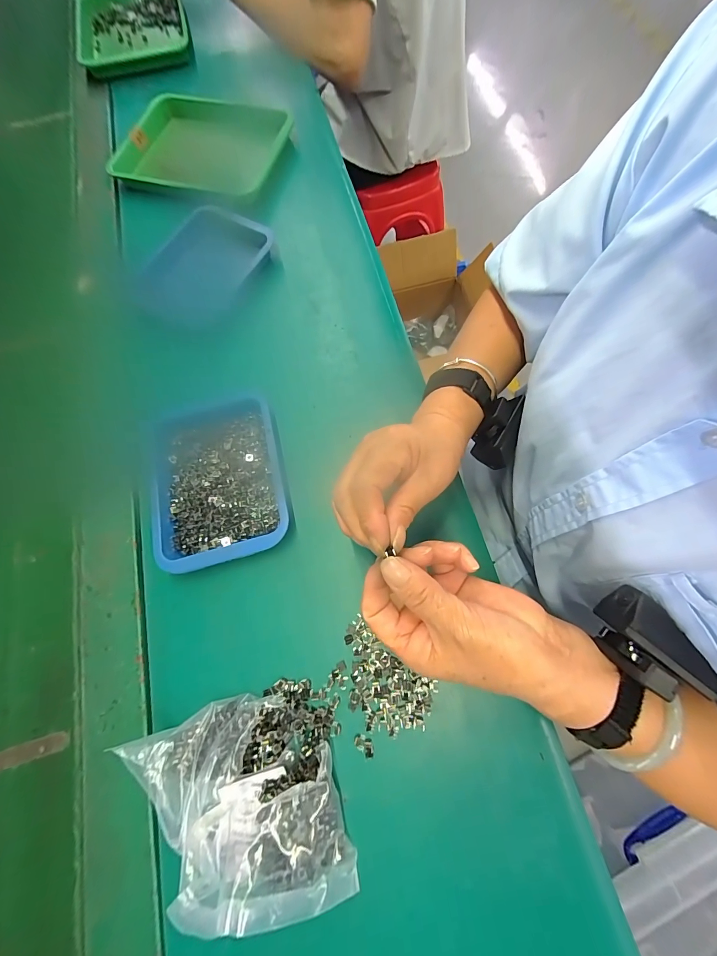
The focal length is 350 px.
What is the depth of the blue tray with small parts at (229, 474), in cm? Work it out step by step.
Opposite edges: (220, 404), (220, 564)
True size ~ 15.0 cm
Size in the image = 564 - 404 = 160 px
Distance = focal length * true size / size in the image = 350 * 15.0 / 160 = 32.8 cm
